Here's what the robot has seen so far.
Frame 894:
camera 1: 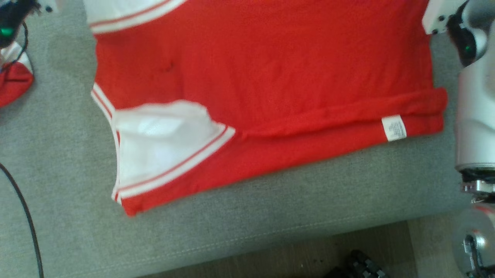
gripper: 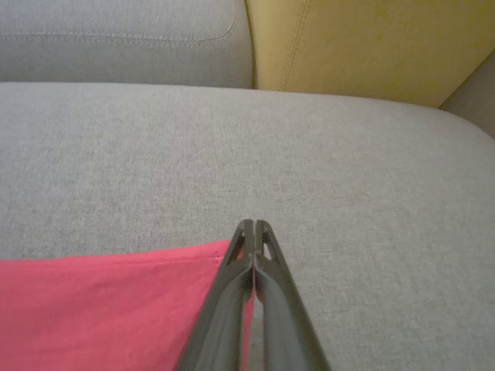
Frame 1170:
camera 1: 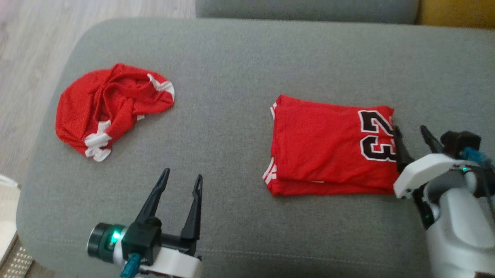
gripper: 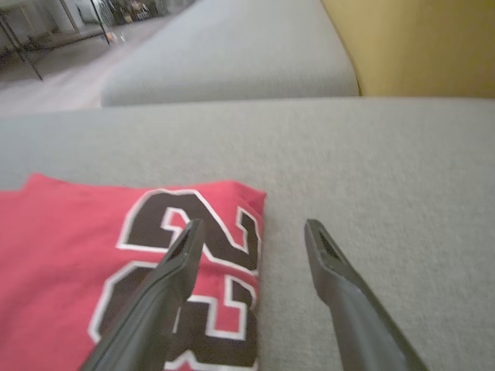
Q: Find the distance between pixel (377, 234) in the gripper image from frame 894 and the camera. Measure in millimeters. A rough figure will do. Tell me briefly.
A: Approximately 181 mm.
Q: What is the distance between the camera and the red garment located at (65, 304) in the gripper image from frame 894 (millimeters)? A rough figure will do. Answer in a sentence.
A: The depth is 119 mm.
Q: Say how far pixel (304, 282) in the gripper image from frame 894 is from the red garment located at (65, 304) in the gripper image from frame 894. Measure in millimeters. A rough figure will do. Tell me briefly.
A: Roughly 129 mm in a straight line.
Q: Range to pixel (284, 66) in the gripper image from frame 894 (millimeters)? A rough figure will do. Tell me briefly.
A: Roughly 358 mm from the viewpoint.
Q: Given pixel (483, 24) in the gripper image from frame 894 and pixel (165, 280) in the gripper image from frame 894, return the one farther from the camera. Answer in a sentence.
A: I'd go with pixel (483, 24) in the gripper image from frame 894.
